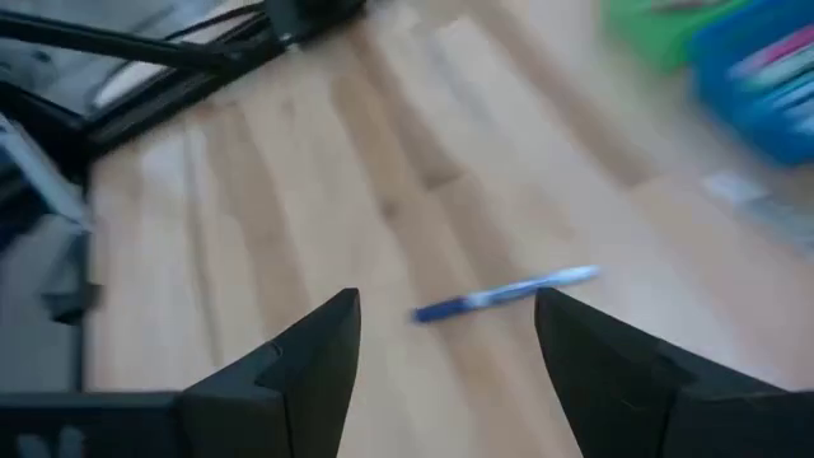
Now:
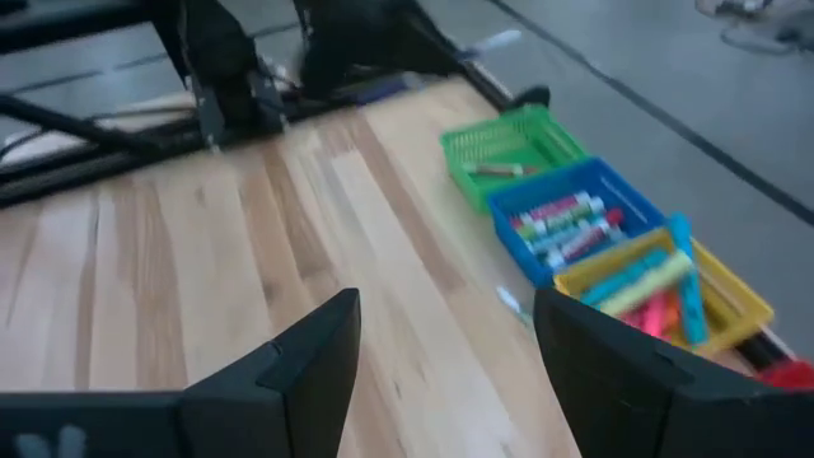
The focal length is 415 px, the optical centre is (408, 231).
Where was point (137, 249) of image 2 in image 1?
[236, 181]
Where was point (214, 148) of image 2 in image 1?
[292, 48]
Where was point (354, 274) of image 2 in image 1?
[496, 179]
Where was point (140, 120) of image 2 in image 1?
[212, 29]
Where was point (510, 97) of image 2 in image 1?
out of view
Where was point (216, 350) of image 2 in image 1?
[342, 290]
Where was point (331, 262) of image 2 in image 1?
[464, 168]
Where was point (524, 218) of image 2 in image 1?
[752, 62]
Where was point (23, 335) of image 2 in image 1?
[149, 284]
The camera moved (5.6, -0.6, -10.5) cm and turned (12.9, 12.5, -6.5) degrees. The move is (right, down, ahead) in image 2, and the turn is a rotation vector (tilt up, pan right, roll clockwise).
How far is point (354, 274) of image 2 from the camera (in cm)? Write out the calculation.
In image 1: (496, 179)
Lens distortion: small
Without the rotation = (496, 179) rotated by (-12.9, -12.5, 6.5) degrees = (404, 278)
Parallax in x = 404 − 354 = 50 px
Pixels from centre = 404 − 408 = -4 px
Depth = (focal length × move right − pixels from centre × move ahead) / parallax = (415 × 5.6 − (-4) × (-10.5)) / 50 = (2324 − 42) / 50 = 2282 / 50 = 45.6 cm
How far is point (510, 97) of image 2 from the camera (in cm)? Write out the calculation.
In image 1: out of view, so can't triangulate
Estimated depth ≈ 62.9 cm
